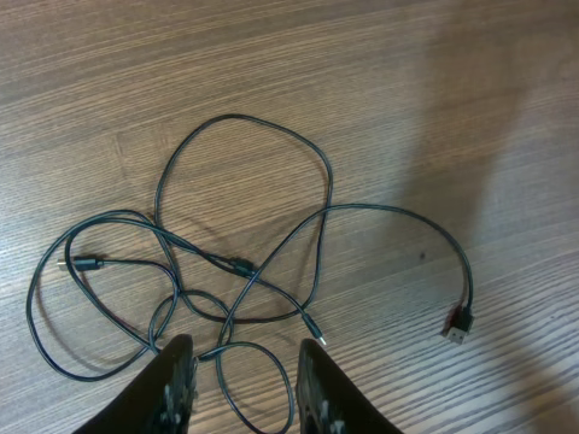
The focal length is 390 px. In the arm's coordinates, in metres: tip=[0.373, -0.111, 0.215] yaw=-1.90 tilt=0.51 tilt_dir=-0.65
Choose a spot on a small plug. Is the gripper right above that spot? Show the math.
Small plug: at (462, 320)
Spot straight below the gripper: (200, 267)
Gap right in the picture ≈ 0.241 m
Gap up in the picture ≈ -0.051 m
Picture right, in the arm's axes = (cos(yaw), sin(yaw)) = (cos(-1.90), sin(-1.90)) = (-0.323, -0.946)
Picture up, in the arm's axes = (-sin(yaw), cos(yaw)) = (0.946, -0.323)
Move = gap right × picture right + gap up × picture up = 0.241 × (-0.323, -0.946) + (-0.051) × (0.946, -0.323) = (-0.126, -0.212) m
Target = tip + move = (0.373, -0.111) + (-0.126, -0.212) = (0.247, -0.323) m
Length of the move = √((-0.126)² + (-0.212)²) = 0.247 m
Lined up (within 0.02 m)? 0.247 ≥ 0.02, so no
